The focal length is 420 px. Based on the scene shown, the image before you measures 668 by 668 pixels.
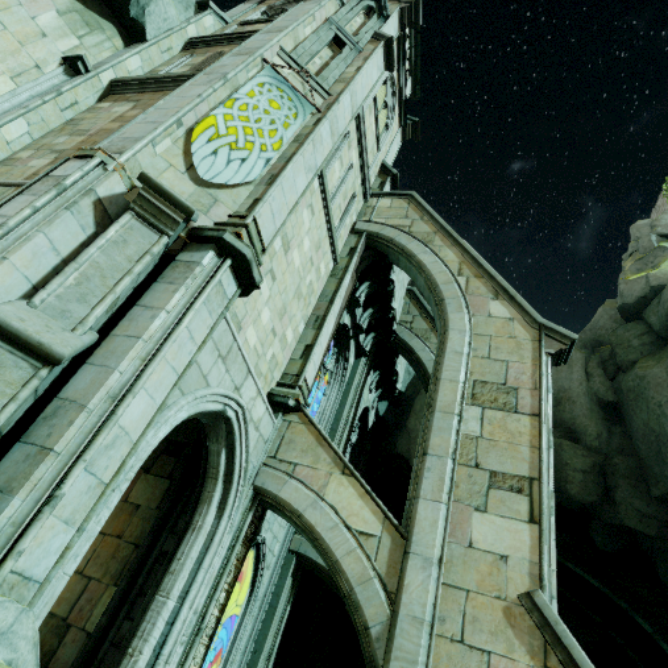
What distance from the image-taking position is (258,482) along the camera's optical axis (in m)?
8.03

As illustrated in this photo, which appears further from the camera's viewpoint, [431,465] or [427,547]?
[431,465]

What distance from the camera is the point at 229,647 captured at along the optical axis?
9165 millimetres

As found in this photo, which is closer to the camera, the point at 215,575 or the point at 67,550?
the point at 67,550

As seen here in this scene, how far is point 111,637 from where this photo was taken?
6.63 metres

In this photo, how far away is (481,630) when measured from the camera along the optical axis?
5996 millimetres

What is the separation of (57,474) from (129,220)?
10.5 ft

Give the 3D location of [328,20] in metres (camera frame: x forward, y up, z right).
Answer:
(11.67, 8.53, -0.16)

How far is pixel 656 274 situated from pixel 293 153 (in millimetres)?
17168

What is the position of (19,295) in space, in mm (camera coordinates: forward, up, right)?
(4671, 423, -3518)

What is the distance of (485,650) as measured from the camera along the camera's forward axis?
5.84m

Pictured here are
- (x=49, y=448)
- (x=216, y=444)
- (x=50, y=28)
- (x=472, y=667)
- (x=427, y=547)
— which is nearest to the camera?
(x=49, y=448)

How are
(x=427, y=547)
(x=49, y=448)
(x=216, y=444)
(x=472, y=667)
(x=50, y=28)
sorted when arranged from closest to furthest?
1. (x=49, y=448)
2. (x=472, y=667)
3. (x=427, y=547)
4. (x=216, y=444)
5. (x=50, y=28)

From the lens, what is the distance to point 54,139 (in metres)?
8.64

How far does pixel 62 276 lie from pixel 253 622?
918 centimetres

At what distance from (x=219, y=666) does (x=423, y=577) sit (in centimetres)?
563

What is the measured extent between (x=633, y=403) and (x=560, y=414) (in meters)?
2.84

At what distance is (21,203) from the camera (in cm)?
502

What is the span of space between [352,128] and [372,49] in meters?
2.22

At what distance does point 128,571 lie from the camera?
7.34 m

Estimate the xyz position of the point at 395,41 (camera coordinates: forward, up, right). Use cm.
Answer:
(1602, 1092, 229)

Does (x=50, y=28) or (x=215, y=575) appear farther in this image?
(x=50, y=28)

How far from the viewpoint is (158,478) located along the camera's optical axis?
9.19m
